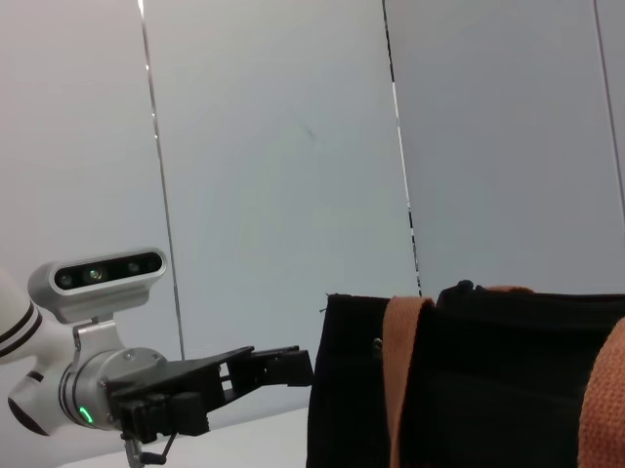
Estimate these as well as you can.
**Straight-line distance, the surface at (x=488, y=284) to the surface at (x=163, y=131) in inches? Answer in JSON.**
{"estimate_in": 20.2}

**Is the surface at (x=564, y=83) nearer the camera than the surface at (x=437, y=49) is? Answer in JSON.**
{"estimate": true}

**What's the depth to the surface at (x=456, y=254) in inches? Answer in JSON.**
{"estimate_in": 35.3}

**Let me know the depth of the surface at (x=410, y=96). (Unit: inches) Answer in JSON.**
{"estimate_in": 37.5}

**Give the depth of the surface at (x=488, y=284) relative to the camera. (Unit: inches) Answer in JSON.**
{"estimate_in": 33.1}

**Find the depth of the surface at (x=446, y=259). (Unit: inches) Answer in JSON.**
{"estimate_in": 36.1}

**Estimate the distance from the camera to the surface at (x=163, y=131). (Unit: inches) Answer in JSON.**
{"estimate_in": 33.4}

